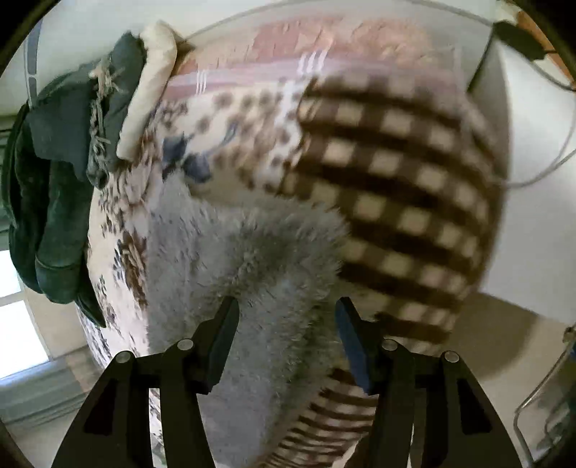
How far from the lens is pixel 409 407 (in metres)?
0.04

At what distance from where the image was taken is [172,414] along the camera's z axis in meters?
0.04

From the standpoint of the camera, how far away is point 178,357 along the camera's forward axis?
6.6 cm

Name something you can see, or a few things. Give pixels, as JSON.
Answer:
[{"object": "checked blanket", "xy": [396, 187]}]

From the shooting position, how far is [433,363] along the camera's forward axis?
0.06 m

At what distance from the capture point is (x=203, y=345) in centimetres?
7.5

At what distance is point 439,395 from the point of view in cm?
4.8

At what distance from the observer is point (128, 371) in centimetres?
5.4
